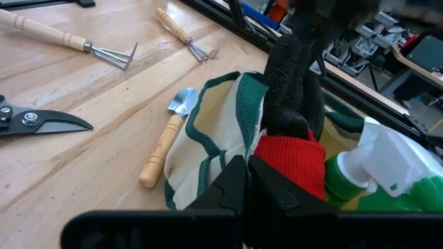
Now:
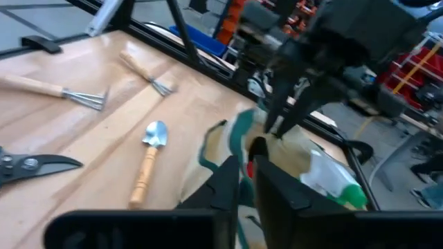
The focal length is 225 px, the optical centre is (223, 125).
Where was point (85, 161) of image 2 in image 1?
[96, 123]
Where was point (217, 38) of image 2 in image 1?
[269, 15]
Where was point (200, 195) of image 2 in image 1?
on the gripper
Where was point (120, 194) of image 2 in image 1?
[130, 166]
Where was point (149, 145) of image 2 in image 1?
[174, 113]
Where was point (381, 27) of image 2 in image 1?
moved
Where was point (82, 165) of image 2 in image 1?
[91, 128]
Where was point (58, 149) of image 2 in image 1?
[68, 106]
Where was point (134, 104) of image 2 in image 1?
[164, 67]
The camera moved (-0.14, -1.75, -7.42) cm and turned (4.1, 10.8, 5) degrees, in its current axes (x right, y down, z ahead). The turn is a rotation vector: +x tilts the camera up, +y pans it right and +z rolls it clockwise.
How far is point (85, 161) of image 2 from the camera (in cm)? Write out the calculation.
Same point in image 1: (96, 123)
Lens distortion: small
Without the rotation = (96, 123) rotated by (-4.1, -10.8, -5) degrees = (33, 155)
Shift in x = 33 − 85 = -52 px
Pixels from centre = 33 − 223 = -190 px
Depth = (focal length × move right − pixels from centre × move ahead) ÷ shift = (225 × (-0.14) − (-190) × (-7.42)) ÷ (-52) = (-31.5 − 1409.8) ÷ (-52) = -1441.3 ÷ (-52) = 27.7 cm
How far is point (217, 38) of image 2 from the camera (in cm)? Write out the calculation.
Same point in image 1: (269, 15)
Lens distortion: small
Without the rotation = (269, 15) rotated by (-4.1, -10.8, -5) degrees = (217, 34)
Shift in y = 34 − 38 = -4 px, too small to triangulate
Estimated depth ≈ 260.5 cm
